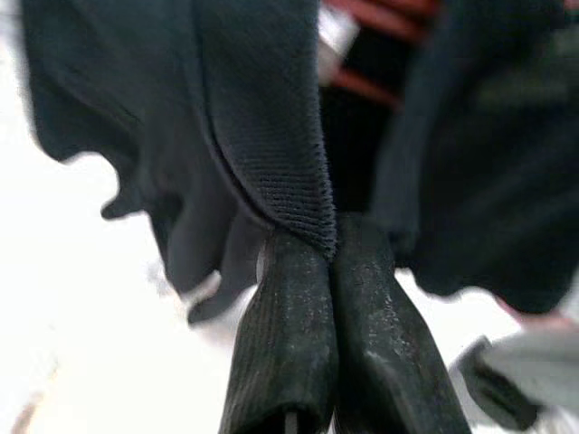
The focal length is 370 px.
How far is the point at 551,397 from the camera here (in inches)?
13.50

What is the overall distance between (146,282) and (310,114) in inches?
29.60

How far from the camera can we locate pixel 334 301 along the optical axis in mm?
64

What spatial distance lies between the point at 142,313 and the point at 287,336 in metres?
0.747

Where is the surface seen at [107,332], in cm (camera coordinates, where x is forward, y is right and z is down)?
(69.4, -35.8, 22.6)

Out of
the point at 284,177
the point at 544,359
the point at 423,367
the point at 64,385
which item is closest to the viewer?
the point at 423,367

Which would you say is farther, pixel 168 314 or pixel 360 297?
pixel 168 314

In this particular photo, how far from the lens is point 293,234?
0.247ft

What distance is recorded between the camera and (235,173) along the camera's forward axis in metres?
0.090

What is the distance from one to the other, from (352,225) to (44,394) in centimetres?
79.5

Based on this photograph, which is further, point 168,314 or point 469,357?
point 168,314

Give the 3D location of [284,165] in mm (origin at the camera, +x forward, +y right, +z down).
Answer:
(79, -2, -11)

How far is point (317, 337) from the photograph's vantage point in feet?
0.182

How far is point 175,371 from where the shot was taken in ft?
2.252

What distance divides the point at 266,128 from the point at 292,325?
4.4 centimetres

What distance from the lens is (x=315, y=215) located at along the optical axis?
75 millimetres

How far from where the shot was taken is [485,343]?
0.421 m

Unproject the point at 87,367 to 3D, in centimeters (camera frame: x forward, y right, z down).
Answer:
(66.7, -38.2, 28.3)

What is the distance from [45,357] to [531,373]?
2.508 feet

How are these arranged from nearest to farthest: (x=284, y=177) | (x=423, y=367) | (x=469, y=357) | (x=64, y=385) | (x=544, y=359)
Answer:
(x=423, y=367) → (x=284, y=177) → (x=544, y=359) → (x=469, y=357) → (x=64, y=385)

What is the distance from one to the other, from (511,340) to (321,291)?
0.406 meters

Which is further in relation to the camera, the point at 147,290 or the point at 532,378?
the point at 147,290

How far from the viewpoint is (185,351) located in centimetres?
70.1
